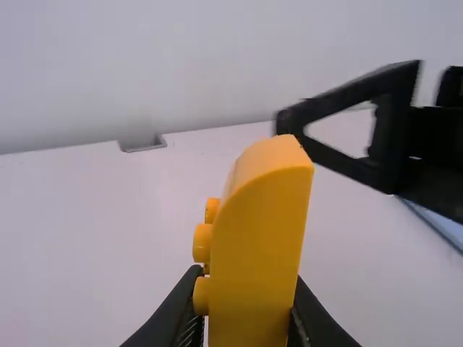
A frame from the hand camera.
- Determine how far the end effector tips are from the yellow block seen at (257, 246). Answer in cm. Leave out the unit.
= 4.1
